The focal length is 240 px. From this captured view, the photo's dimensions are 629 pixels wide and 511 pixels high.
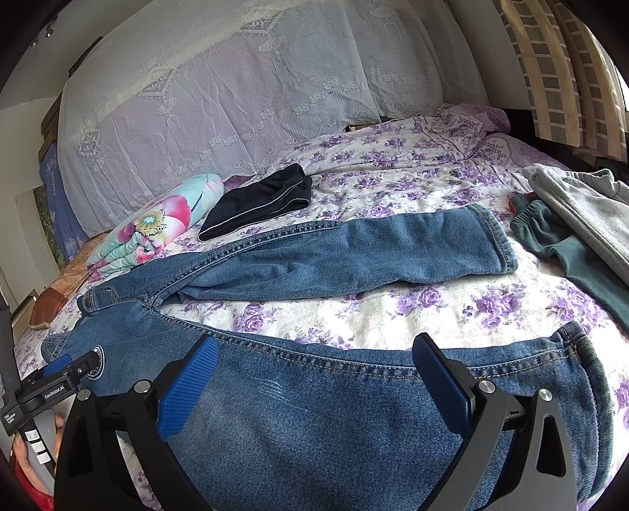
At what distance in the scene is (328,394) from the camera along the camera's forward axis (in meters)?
0.134

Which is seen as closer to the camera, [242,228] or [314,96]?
[242,228]

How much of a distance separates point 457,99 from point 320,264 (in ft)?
2.552

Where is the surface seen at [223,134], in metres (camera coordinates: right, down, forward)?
(-0.326, -0.470, 0.711)

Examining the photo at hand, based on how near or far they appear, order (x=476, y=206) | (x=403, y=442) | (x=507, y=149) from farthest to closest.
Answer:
(x=507, y=149), (x=476, y=206), (x=403, y=442)

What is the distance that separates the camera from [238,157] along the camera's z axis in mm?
765

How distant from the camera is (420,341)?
10.1 centimetres

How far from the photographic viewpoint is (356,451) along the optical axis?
9.9 centimetres

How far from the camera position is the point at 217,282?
11.34 inches

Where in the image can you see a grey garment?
(582, 212)

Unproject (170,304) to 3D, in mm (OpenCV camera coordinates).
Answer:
(-207, 51, 299)

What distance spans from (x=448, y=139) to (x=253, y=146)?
617 mm

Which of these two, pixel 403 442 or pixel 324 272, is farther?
pixel 324 272

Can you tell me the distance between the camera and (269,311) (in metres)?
0.230

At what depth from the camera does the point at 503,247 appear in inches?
7.30

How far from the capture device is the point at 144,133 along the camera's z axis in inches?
25.91

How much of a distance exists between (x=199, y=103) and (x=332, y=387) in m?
0.925

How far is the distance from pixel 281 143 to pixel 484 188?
2.015ft
